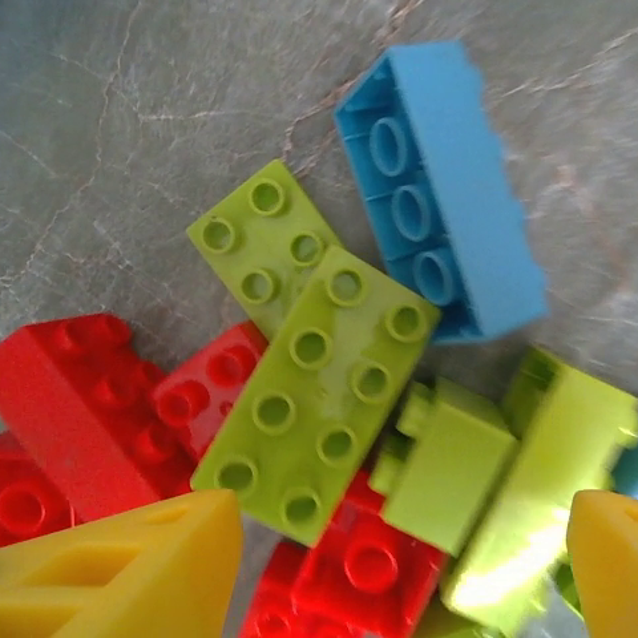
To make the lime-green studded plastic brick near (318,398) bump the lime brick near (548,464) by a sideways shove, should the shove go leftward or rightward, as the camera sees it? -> rightward
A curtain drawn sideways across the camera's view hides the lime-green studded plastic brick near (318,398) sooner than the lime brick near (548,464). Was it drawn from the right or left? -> left
